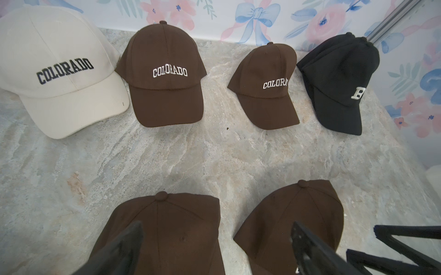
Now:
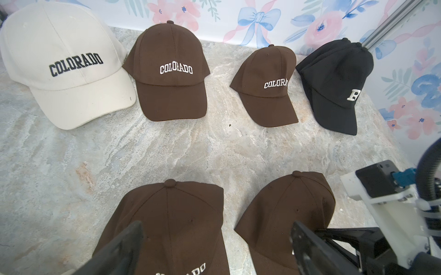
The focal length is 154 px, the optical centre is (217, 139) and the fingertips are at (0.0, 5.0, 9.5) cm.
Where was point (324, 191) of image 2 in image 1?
[332, 203]
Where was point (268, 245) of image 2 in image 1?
[269, 259]
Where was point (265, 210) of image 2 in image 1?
[266, 221]
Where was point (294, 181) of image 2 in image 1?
[299, 192]
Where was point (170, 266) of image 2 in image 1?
out of view
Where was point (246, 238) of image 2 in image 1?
[245, 249]
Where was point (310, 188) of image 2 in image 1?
[317, 201]
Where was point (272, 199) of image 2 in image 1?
[276, 211]
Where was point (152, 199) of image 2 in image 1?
[142, 214]
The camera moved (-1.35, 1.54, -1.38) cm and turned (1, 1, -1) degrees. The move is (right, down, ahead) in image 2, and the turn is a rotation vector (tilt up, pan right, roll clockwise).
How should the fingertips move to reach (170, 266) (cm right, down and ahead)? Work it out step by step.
Match in image 1: out of view, so can't triangulate
Depth ~ 18.1 cm
Right of the camera ~ -5.5 cm
Down from the camera ~ 14.0 cm
Offset = (right, down, depth) - fingertips = (-5.5, 14.0, 18.1) - (0.0, 5.0, 9.5) = (-5.5, 9.0, 8.6) cm
Is that point where the fingertips would close? no
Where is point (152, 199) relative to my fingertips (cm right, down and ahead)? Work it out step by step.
Match in image 1: (142, 214)
Lens distortion: small
With the camera's turn undone = (142, 214) rotated by (-1, -1, 1) degrees = (137, 217)
Disparity in y = 217 - 199 = 18 px
Pixels from centre = 217 - 139 = 78 px
Depth = (focal length * move down - pixels from centre * move ahead) / disparity = (154 * 1.54 - 78 * (-1.38)) / 18 = (237.16 - (-107.64)) / 18 = 344.8 / 18 = 19.2 cm
Right of the camera ~ -8.1 cm
Down from the camera ~ 7.0 cm
Offset = (right, down, depth) - fingertips = (-8.1, 7.0, 19.2) - (0.0, 5.0, 9.5) = (-8.1, 2.0, 9.7) cm
Is that point where the fingertips would close? no
